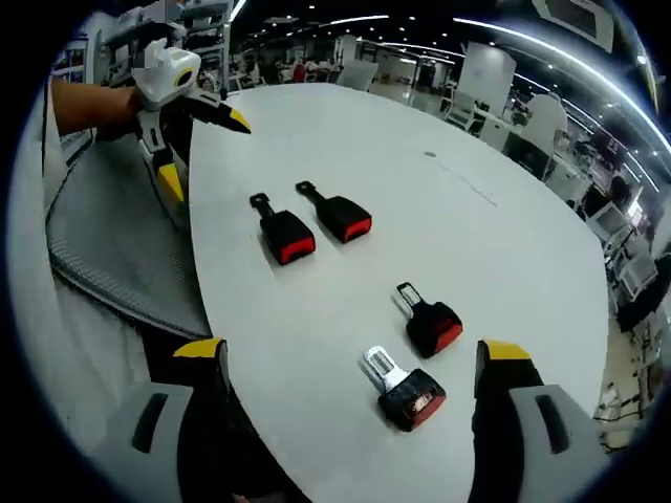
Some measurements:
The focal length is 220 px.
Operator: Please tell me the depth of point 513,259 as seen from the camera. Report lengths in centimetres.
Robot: About 31.8 cm.
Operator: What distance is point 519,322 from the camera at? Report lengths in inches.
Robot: About 8.9 in.
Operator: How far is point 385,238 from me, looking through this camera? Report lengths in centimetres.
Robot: About 30.5 cm.
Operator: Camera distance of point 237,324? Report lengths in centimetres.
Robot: About 19.8 cm.
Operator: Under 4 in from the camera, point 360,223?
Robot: No.
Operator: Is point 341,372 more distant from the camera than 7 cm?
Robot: Yes.
